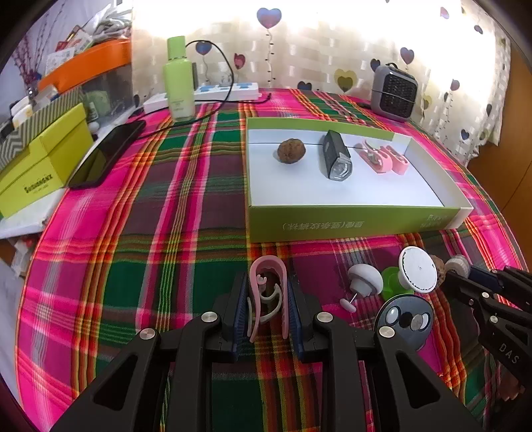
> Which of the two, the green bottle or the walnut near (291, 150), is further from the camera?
The green bottle is farther.
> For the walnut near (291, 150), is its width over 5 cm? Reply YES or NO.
NO
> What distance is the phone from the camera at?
Depth: 20 cm.
